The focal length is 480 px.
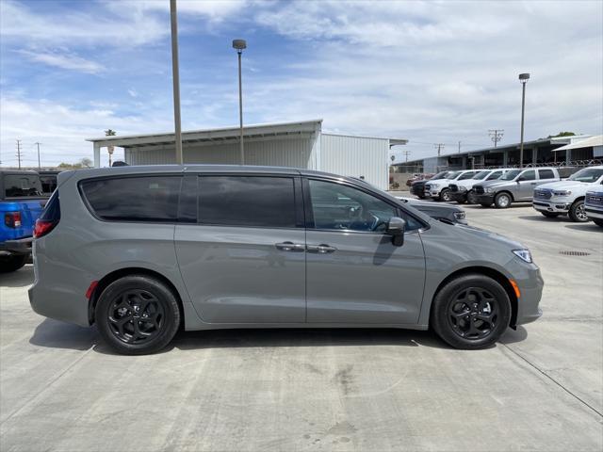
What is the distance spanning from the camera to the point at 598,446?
9.94 ft

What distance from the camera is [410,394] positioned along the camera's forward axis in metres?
3.68

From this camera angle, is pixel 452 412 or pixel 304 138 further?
pixel 304 138

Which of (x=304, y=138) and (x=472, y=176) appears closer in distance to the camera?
(x=472, y=176)

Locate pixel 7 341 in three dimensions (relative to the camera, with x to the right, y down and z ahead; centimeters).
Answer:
(-299, 117, 490)

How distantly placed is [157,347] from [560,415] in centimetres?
331

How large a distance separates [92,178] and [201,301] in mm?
1566

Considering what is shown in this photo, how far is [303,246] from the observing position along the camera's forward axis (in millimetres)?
4344

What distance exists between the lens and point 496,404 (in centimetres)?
354

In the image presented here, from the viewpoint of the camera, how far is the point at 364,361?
4285 mm

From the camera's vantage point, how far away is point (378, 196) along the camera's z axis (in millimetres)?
4516

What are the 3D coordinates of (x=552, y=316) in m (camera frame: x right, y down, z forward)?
(2.99, 1.08, 5.76)

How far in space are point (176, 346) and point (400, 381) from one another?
84.9 inches

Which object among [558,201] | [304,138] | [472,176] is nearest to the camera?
[558,201]

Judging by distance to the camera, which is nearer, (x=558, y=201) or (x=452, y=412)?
(x=452, y=412)

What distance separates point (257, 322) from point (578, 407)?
2642 mm

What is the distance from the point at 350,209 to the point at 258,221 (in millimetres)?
865

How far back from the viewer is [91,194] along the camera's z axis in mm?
4539

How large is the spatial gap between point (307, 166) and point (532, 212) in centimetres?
1554

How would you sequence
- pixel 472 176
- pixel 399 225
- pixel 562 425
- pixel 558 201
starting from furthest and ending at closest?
pixel 472 176 → pixel 558 201 → pixel 399 225 → pixel 562 425

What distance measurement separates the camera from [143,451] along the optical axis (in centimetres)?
294

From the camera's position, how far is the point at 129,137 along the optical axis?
31.0 meters

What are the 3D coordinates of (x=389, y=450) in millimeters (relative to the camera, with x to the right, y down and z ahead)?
(539, 1375, 2957)
